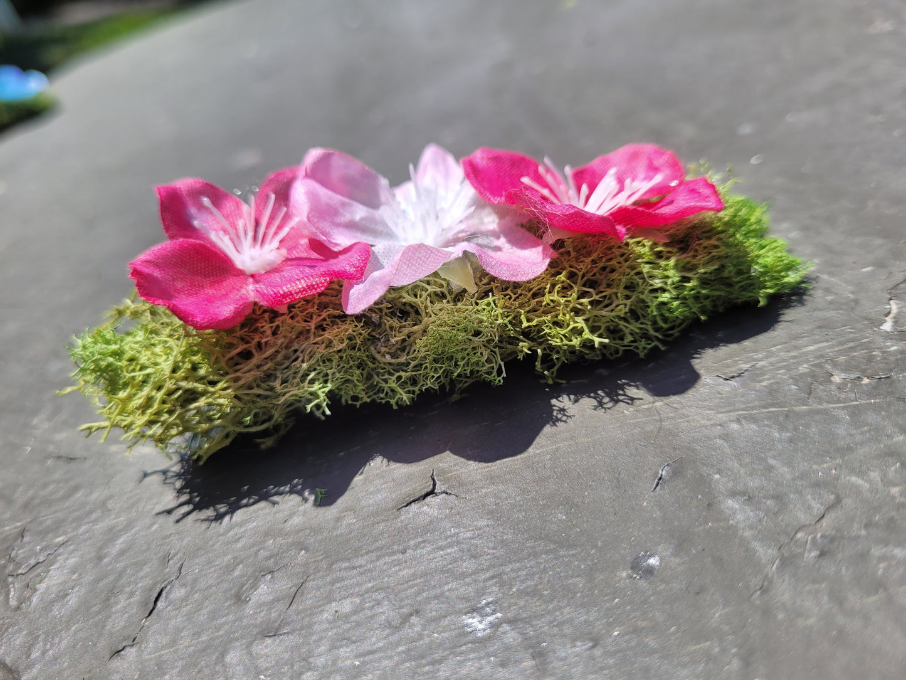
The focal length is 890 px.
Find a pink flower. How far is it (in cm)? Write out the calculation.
Location: (594, 189)
Endpoints: (469, 180), (721, 201)
Apparent span = √((721 - 469)² + (201 - 180)²) = 253 px
Actual span ≈ 3.3 cm
Distance = focal length × actual span / apparent span = 890 × 3.3 / 253 = 11.6 cm
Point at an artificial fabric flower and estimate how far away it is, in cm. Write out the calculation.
Location: (412, 224)
Endpoints: (293, 193), (550, 258)
Apparent span = √((550 - 293)² + (258 - 193)²) = 265 px
Actual span ≈ 3.4 cm
Distance = focal length × actual span / apparent span = 890 × 3.4 / 265 = 11.4 cm
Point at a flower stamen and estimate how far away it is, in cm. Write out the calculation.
Location: (584, 195)
Endpoints: (519, 179), (657, 184)
Apparent span = √((657 - 519)² + (184 - 179)²) = 138 px
Actual span ≈ 1.8 cm
Distance = focal length × actual span / apparent span = 890 × 1.8 / 138 = 11.6 cm
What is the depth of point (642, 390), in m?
0.108
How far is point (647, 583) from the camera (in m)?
0.091
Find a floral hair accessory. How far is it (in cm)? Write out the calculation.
Location: (401, 269)
Endpoints: (69, 351), (765, 220)
Apparent span = √((765 - 69)² + (351 - 220)²) = 708 px
Actual span ≈ 8.9 cm
Distance = focal length × actual span / apparent span = 890 × 8.9 / 708 = 11.2 cm
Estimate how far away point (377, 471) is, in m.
0.107
